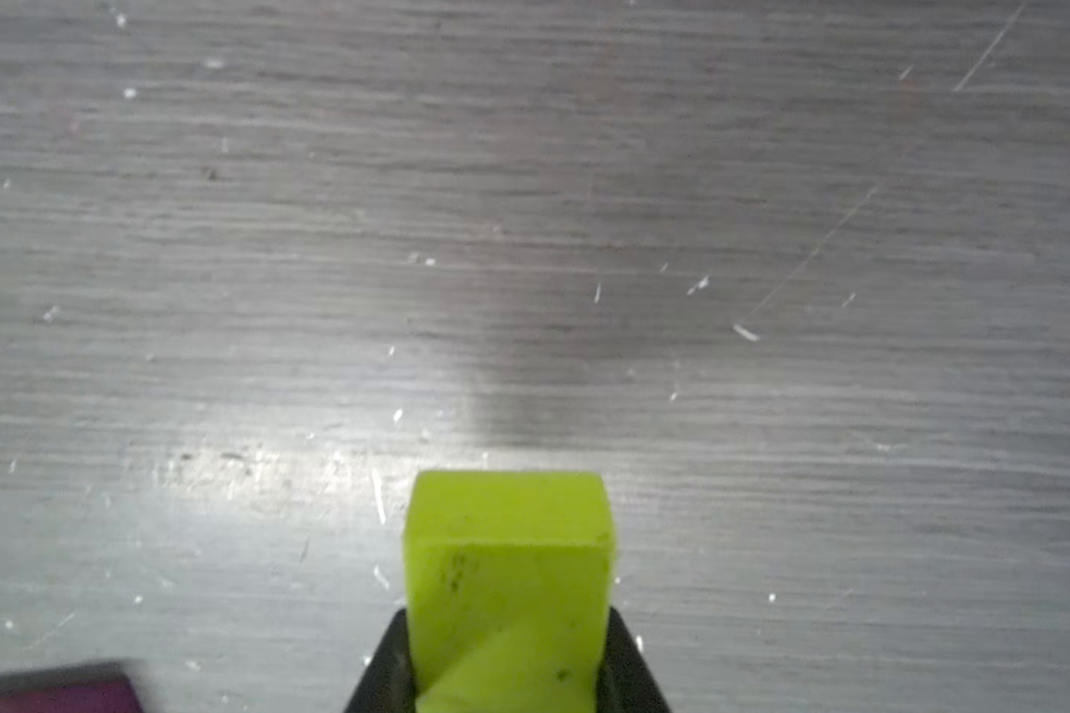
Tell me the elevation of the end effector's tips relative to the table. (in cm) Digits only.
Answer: 5.0
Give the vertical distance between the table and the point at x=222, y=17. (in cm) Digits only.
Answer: 0.0
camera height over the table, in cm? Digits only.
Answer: 12.6
